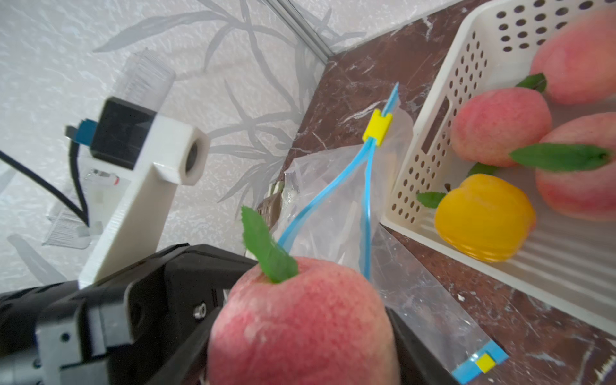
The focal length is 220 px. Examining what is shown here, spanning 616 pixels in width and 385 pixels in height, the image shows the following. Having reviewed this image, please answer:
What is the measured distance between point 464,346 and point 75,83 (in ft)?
2.357

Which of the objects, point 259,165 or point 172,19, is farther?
point 259,165

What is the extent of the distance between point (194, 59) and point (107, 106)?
50.1 centimetres

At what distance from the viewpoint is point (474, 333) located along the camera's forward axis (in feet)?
0.710

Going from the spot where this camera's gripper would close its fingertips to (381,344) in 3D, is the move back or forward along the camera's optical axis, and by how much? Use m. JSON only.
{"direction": "back", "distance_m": 0.028}

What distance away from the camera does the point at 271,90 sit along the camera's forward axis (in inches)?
24.32

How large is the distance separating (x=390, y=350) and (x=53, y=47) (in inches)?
25.47

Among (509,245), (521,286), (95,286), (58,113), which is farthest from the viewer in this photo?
(58,113)

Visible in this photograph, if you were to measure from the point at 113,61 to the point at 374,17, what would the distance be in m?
0.570

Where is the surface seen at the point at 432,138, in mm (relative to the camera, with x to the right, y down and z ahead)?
(161, -64, 264)

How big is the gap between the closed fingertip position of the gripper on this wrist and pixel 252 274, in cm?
3.3

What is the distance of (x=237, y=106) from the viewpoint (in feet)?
1.908

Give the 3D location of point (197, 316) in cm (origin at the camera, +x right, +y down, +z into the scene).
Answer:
(-5.2, 5.7, 10.8)

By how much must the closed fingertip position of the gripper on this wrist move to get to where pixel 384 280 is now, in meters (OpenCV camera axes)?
(0.116, 0.062, 0.205)

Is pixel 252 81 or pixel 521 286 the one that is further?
pixel 252 81

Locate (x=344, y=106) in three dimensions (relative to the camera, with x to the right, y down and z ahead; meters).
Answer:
(0.101, -0.192, 0.505)

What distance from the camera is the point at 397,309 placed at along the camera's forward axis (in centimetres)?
27.7

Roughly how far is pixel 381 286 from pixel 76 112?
2.066 feet

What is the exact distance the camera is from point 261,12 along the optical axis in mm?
560

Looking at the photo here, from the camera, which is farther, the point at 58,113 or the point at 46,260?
the point at 46,260

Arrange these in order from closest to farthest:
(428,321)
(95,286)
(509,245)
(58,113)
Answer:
(95,286) < (509,245) < (428,321) < (58,113)

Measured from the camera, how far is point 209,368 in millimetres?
66

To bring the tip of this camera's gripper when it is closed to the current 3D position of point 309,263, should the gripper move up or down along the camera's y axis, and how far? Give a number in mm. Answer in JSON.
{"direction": "up", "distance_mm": 25}

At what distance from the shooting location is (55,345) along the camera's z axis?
0.074m

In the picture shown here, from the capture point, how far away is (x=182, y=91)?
510 mm

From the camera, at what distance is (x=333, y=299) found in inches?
2.65

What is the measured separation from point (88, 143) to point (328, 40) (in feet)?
2.189
